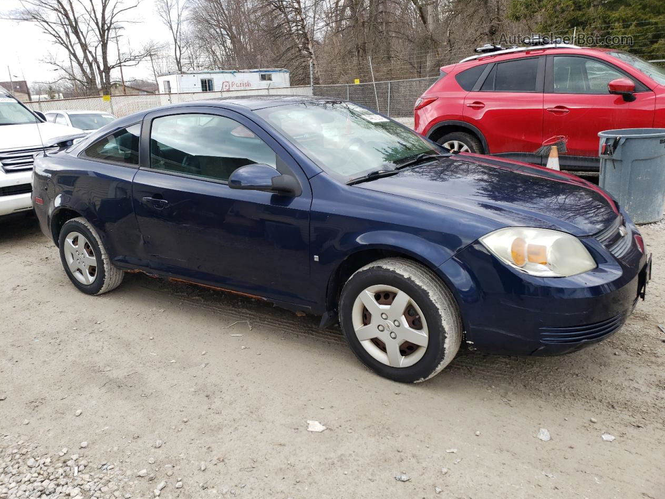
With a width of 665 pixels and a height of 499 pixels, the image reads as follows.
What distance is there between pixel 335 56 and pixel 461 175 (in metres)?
29.4

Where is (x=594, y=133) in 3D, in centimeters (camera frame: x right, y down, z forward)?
(316, -139, 649)

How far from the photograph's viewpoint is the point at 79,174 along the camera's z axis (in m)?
4.34

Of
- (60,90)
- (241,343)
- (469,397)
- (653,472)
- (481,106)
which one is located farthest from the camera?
(60,90)

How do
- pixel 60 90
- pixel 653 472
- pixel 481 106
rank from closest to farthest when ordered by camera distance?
pixel 653 472
pixel 481 106
pixel 60 90

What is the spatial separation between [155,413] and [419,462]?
1453 millimetres

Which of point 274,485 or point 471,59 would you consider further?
point 471,59

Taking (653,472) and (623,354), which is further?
(623,354)

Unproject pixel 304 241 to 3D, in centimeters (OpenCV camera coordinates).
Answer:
(-16, -5, 319)

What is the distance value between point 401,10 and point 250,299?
1146 inches

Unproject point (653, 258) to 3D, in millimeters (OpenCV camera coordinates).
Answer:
(2837, 82, 4766)

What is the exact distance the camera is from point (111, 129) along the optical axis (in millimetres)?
4292

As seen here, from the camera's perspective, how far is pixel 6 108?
26.1 ft

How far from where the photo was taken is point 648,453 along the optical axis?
2438 mm

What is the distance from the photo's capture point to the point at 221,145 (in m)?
3.61

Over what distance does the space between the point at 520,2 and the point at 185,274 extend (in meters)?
19.4

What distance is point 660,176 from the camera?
18.4 feet

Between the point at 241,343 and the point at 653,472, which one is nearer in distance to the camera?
the point at 653,472

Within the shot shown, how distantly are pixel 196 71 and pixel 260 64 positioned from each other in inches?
444

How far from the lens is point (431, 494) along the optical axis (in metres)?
2.26

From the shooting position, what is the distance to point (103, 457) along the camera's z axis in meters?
2.60

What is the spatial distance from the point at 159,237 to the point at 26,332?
128 cm

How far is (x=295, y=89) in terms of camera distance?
25.3 meters
